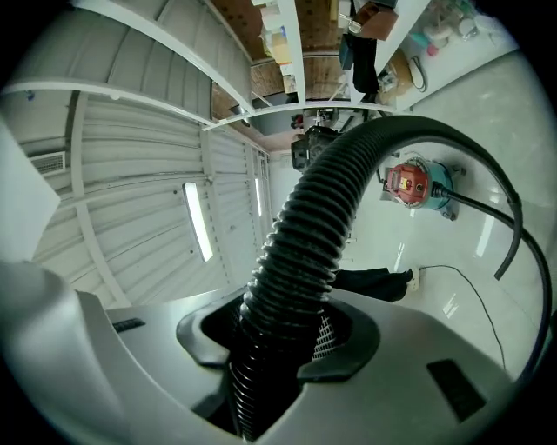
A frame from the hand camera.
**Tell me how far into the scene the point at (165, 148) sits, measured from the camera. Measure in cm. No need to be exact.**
The camera is 149cm from the point at (165, 148).

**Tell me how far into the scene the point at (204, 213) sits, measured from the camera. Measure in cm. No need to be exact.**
The camera is 241cm from the point at (204, 213).

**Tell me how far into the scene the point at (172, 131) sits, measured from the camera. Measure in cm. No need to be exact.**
The camera is 153cm from the point at (172, 131).

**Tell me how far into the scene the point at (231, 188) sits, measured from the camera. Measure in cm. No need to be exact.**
The camera is 337cm from the point at (231, 188).

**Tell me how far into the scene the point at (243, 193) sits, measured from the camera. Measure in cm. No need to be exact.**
The camera is 399cm from the point at (243, 193).

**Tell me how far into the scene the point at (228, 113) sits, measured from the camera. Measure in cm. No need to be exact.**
The camera is 185cm from the point at (228, 113).

